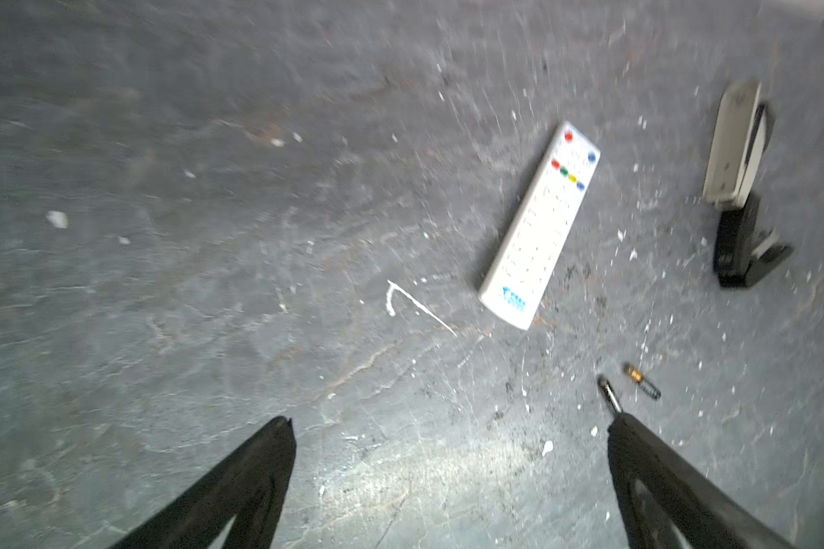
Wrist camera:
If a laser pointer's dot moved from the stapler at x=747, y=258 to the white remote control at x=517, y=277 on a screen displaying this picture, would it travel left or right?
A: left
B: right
A

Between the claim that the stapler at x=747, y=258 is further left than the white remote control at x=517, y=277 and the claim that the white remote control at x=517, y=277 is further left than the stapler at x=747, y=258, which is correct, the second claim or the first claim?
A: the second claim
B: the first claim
A

